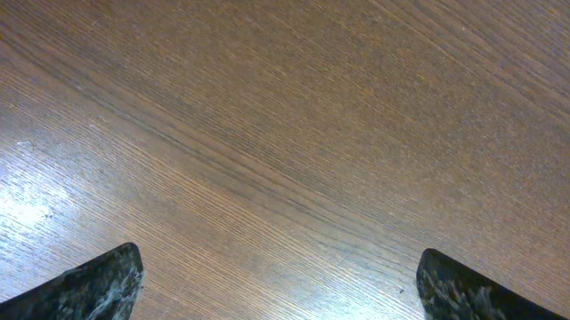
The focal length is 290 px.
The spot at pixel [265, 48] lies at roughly 20.9 centimetres from the camera.
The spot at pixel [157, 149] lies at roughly 21.6 centimetres from the camera.
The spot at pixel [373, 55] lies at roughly 21.0 centimetres from the camera.
